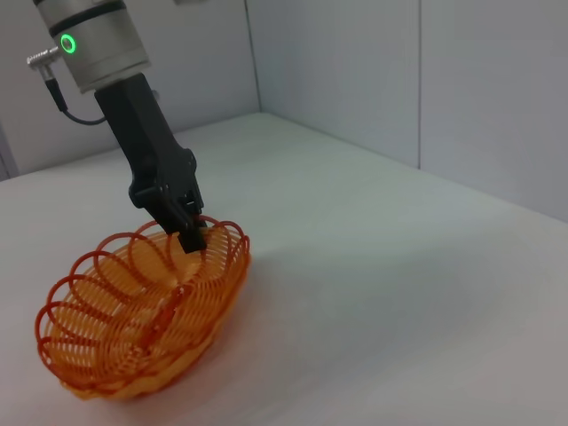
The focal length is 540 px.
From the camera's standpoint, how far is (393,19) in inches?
22.42

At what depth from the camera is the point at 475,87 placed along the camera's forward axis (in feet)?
1.658

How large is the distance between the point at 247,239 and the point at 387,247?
0.127m

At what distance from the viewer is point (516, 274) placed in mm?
415

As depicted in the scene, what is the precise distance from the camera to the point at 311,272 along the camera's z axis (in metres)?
0.450

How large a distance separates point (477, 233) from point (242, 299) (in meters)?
0.215

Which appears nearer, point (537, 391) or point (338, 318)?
point (537, 391)

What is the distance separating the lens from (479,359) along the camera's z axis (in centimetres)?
33.9

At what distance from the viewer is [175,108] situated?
2.783 feet

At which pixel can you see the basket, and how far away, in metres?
(134, 314), 0.391 metres

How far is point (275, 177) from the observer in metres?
0.648

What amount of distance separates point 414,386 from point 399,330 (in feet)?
0.172

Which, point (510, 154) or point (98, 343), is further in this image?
point (510, 154)

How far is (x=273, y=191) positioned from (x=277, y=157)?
11.1 centimetres

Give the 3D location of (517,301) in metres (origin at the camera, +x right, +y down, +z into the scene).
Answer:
(0.162, 0.062, 0.386)

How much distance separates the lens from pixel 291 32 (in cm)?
75.6

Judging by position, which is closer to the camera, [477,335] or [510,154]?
[477,335]

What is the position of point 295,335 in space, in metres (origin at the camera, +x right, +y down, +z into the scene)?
(0.004, 0.086, 0.380)
